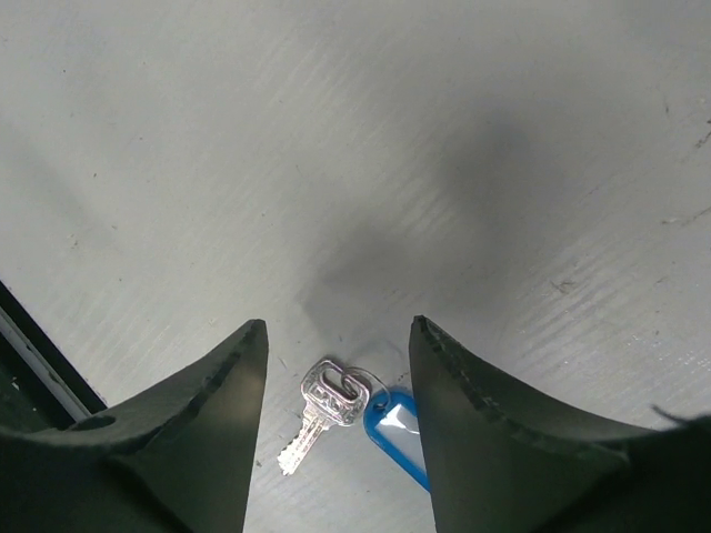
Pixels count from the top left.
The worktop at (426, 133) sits 15.5 cm from the camera.
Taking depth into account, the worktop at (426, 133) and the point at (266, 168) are 5.7 cm apart.
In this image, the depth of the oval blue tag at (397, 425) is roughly 17.4 cm.
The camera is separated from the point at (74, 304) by 20.0 cm.
